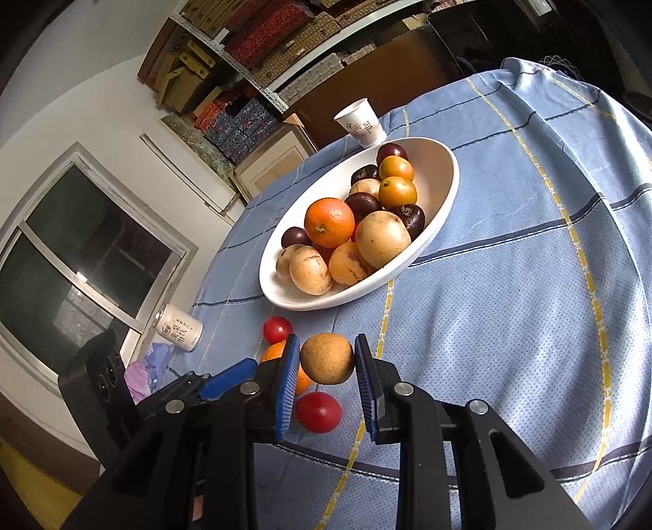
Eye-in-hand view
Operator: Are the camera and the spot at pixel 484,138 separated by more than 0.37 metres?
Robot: Nope
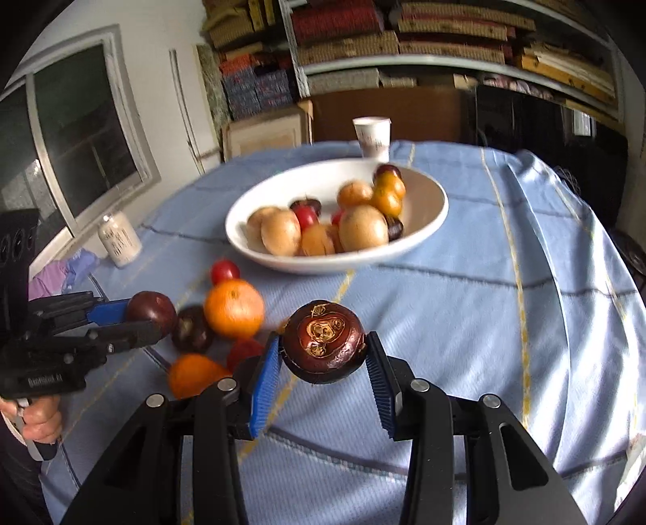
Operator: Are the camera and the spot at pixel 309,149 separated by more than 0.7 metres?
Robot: Nope
